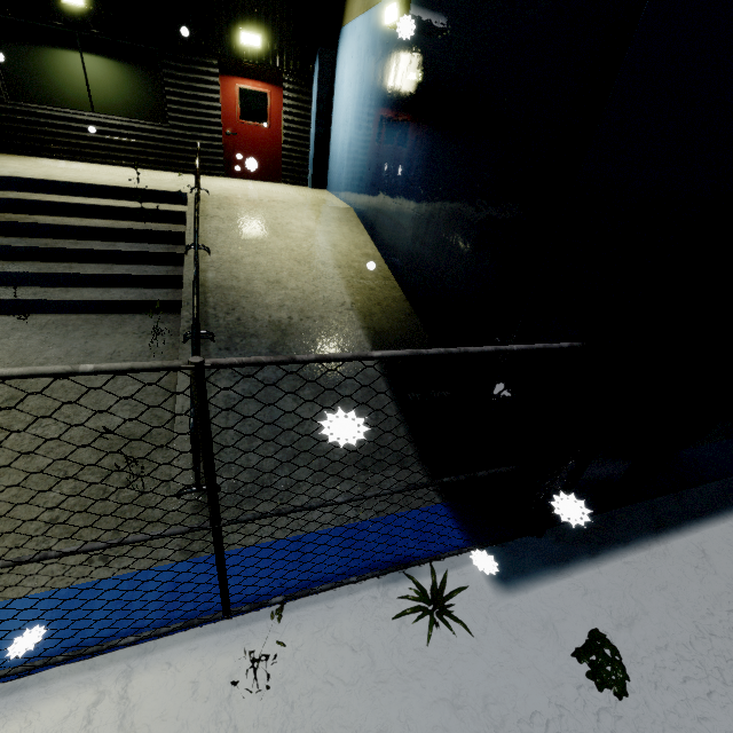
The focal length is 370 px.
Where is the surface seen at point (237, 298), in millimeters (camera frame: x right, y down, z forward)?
(-1892, -1001, 5383)

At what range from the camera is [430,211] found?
547 cm

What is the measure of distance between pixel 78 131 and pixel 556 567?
1208 centimetres

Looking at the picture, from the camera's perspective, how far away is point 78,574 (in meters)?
2.64

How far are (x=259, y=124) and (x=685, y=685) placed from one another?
12046 millimetres

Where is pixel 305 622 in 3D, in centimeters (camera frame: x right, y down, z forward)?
(-43, 181, 259)

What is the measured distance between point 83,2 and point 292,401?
9545 millimetres

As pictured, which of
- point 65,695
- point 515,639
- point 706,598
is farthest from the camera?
point 706,598

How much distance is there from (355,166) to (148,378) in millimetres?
6431

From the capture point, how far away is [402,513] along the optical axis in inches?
136

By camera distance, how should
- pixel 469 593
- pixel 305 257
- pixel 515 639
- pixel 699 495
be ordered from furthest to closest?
pixel 305 257 > pixel 699 495 > pixel 469 593 > pixel 515 639

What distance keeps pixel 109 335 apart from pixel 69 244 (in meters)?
2.22

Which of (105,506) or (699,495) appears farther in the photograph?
(699,495)

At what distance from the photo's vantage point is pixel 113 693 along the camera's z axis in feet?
7.05

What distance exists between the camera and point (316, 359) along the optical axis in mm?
1608

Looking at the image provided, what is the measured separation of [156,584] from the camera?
2658 millimetres

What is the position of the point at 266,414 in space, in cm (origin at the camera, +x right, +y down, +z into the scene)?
(-111, 53, 407)

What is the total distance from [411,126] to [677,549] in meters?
6.46

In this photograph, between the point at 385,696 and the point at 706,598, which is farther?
the point at 706,598

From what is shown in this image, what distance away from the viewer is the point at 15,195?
6.39 m

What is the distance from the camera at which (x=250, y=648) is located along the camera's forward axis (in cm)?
242

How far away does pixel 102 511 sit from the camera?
3.07 meters

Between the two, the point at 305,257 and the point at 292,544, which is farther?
the point at 305,257
